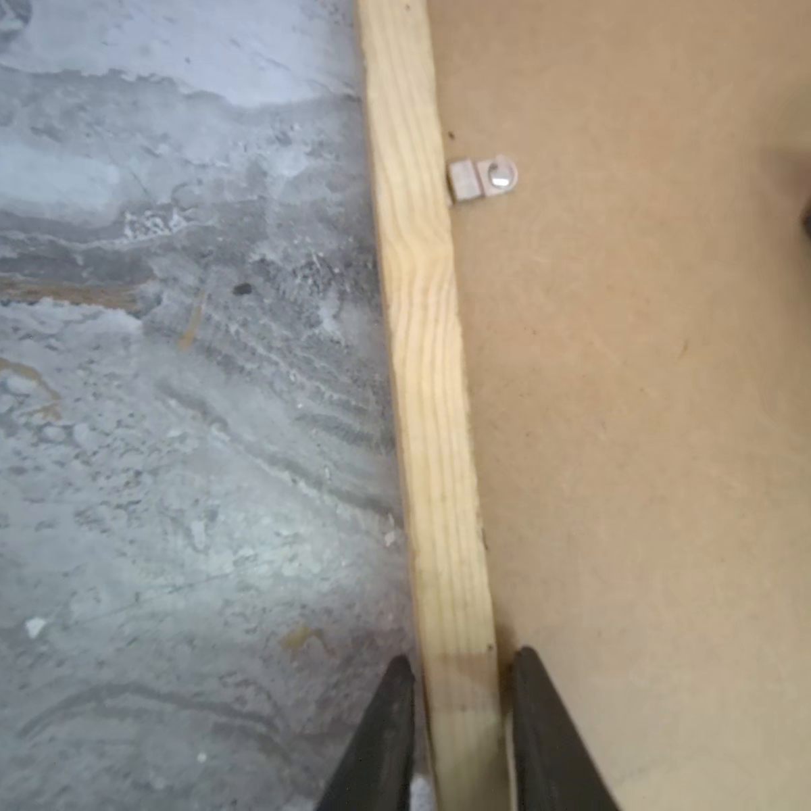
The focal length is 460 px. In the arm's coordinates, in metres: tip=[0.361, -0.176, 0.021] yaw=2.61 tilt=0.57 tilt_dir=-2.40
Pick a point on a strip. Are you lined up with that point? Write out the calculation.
Strip: at (423, 352)
Spot straight below the gripper: (459, 679)
Offset right in the image: about -0.009 m
Offset up in the image: about 0.061 m
Image right, in the arm's axes = (cos(yaw), sin(yaw)) = (cos(2.61), sin(2.61)) = (-0.862, 0.507)
Image up, in the arm's axes = (-sin(yaw), cos(yaw)) = (-0.507, -0.862)
Move = offset right * image right + offset up * image up = -0.009 * (-0.862, 0.507) + 0.061 * (-0.507, -0.862) = (-0.023, -0.057) m
Goal = tip + move = (0.361, -0.176) + (-0.023, -0.057) = (0.338, -0.233) m
Length of the move = sqrt((-0.023)^2 + (-0.057)^2) = 0.061 m
Lined up (within 0.02 m)? 0.061 >= 0.02, so no
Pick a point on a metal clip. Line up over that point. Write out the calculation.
Metal clip: at (482, 180)
Spot straight below the gripper: (459, 679)
Offset right in the image: about 0.005 m
Offset up in the image: about 0.098 m
Image right, in the arm's axes = (cos(yaw), sin(yaw)) = (cos(2.61), sin(2.61)) = (-0.862, 0.507)
Image up, in the arm's axes = (-sin(yaw), cos(yaw)) = (-0.507, -0.862)
Move = offset right * image right + offset up * image up = 0.005 * (-0.862, 0.507) + 0.098 * (-0.507, -0.862) = (-0.054, -0.082) m
Goal = tip + move = (0.361, -0.176) + (-0.054, -0.082) = (0.307, -0.258) m
Length of the move = sqrt((-0.054)^2 + (-0.082)^2) = 0.098 m
Lined up to begin with (within 0.02 m)? 0.098 >= 0.02, so no
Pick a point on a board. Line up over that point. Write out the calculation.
Board: at (668, 421)
Spot straight below the gripper: (459, 679)
Offset right in the image: about 0.047 m
Offset up in the image: about 0.050 m
Image right, in the arm's axes = (cos(yaw), sin(yaw)) = (cos(2.61), sin(2.61)) = (-0.862, 0.507)
Image up, in the arm's axes = (-sin(yaw), cos(yaw)) = (-0.507, -0.862)
Move = offset right * image right + offset up * image up = 0.047 * (-0.862, 0.507) + 0.050 * (-0.507, -0.862) = (-0.066, -0.019) m
Goal = tip + move = (0.361, -0.176) + (-0.066, -0.019) = (0.295, -0.195) m
Length of the move = sqrt((-0.066)^2 + (-0.019)^2) = 0.069 m
Lined up to begin with (within 0.02 m)? 0.069 >= 0.02, so no
